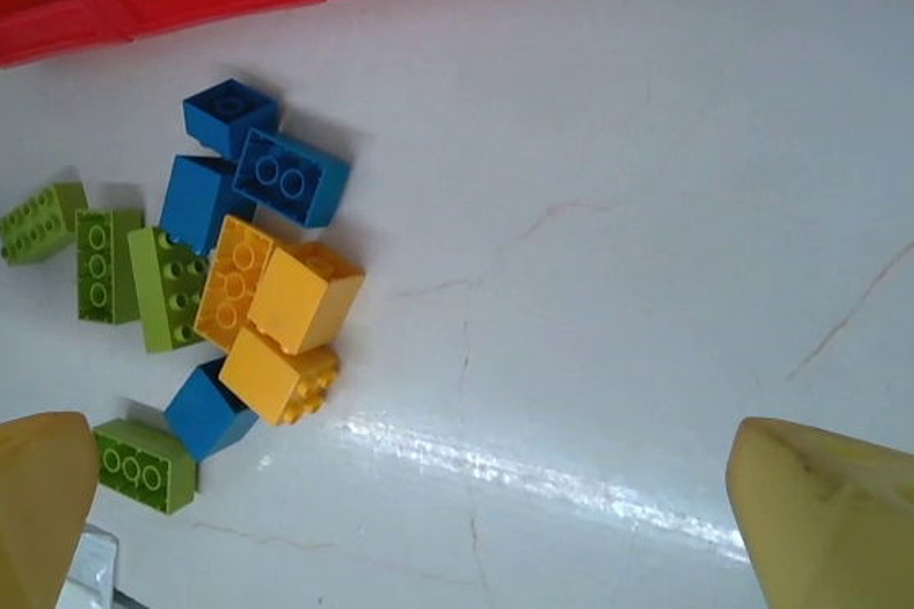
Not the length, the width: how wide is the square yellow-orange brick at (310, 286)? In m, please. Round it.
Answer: 0.04m
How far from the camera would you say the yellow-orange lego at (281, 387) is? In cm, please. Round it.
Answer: 29cm
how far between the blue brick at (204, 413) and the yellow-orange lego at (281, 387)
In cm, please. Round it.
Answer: 5cm
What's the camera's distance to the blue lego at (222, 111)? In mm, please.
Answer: 303mm
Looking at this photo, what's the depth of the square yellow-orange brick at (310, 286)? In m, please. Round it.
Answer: 0.28m
